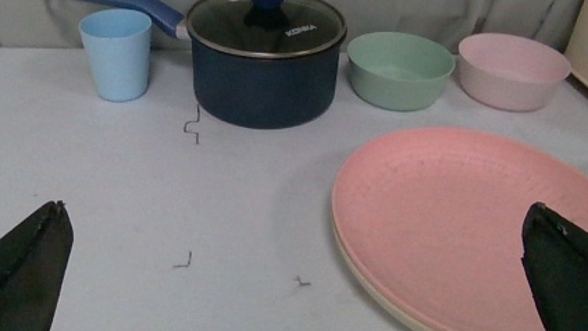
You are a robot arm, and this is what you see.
how far to the pink plate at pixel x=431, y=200 from the fingertips

about 0.408m

